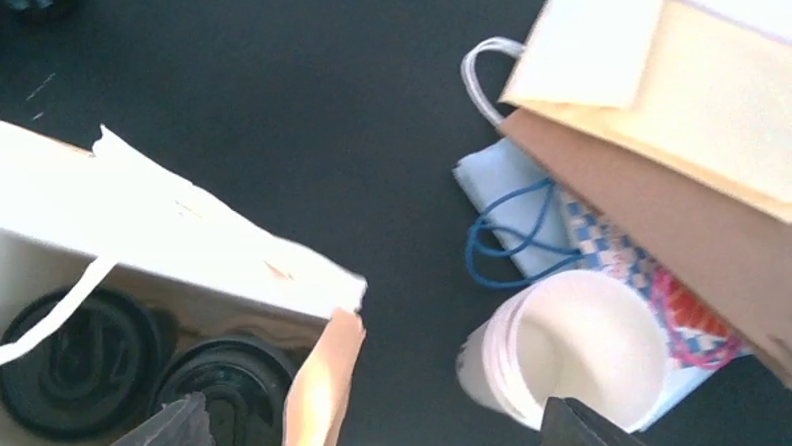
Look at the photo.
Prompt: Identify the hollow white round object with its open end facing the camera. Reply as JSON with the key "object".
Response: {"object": "white cup"}

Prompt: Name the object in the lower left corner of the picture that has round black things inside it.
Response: It is an open cardboard box with a torn white flap.

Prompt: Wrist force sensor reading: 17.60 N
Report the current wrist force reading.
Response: 17.60 N

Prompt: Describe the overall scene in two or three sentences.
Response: A dark surface holds an open cardboard box with a torn white edge and round black lids inside it. On the right, a white cup lies near some light blue and patterned items with blue and pink cords. Brown and tan paper or card pieces lie over them at the upper right.

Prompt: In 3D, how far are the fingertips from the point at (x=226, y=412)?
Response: 196 mm in a straight line.

